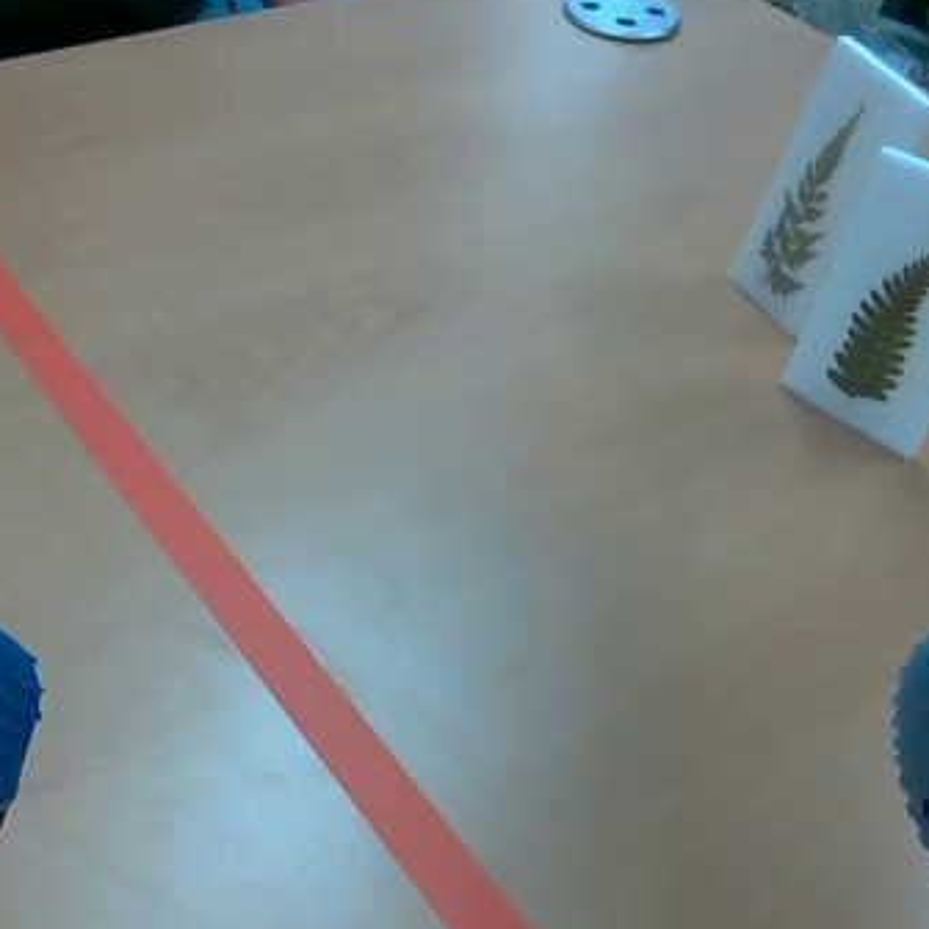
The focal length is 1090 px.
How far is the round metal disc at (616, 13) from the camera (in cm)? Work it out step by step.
True size: about 6.7 cm
Opposite edges: (568, 13), (678, 13)
Size in pixels = 678 - 568 = 110 px
Distance = focal length * true size / size in pixels = 1090 * 6.7 / 110 = 66.4 cm
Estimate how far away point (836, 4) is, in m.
1.696
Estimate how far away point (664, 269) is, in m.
0.489
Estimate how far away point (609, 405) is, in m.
0.432
